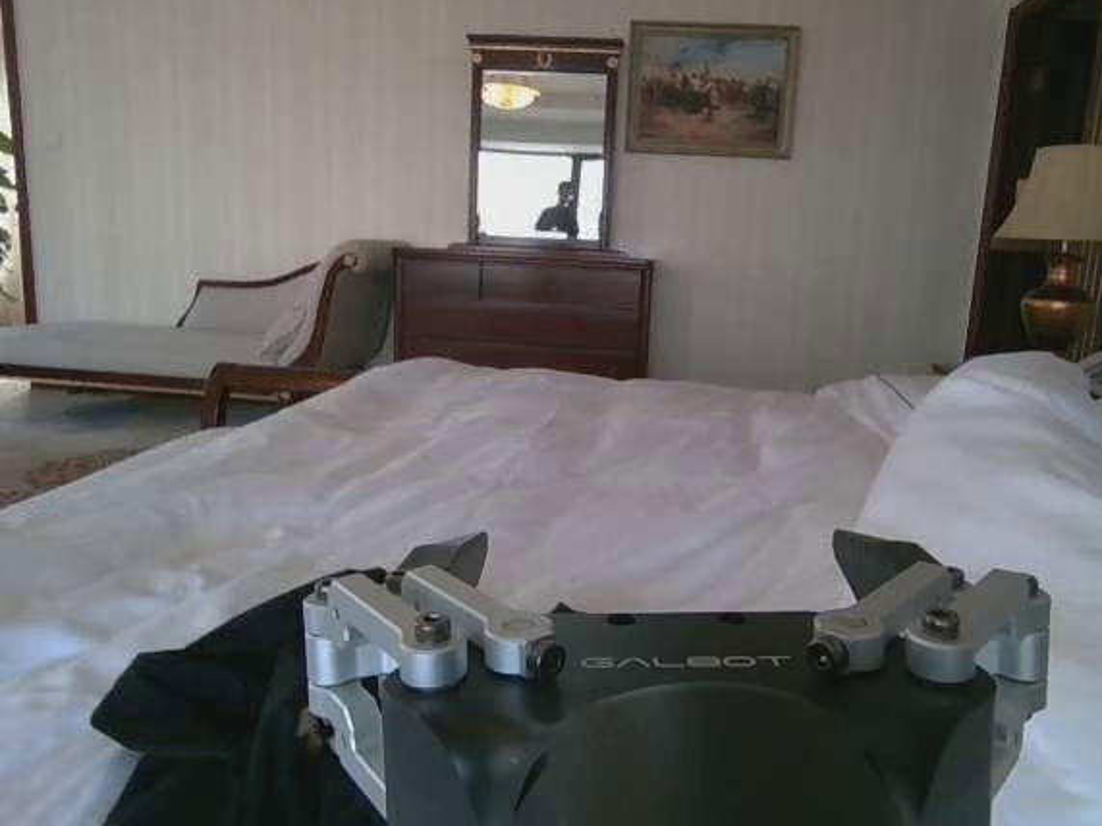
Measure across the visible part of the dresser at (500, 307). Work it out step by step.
Real size ≈ 112.0 cm
Endpoints: (395, 302), (650, 316)
Size in pixels = √((650 - 395)² + (316 - 302)²) = 255 px
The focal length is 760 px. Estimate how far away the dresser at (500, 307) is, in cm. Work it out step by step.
Depth = focal length · real size / size in pixels = 760 · 112.0 / 255 = 333.8 cm
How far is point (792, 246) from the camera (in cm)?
365.8
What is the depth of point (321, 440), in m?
1.165
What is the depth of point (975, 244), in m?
3.595
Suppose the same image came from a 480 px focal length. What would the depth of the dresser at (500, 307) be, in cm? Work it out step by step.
Depth = focal length · real size / size in pixels = 480 · 112.0 / 255 = 210.8 cm
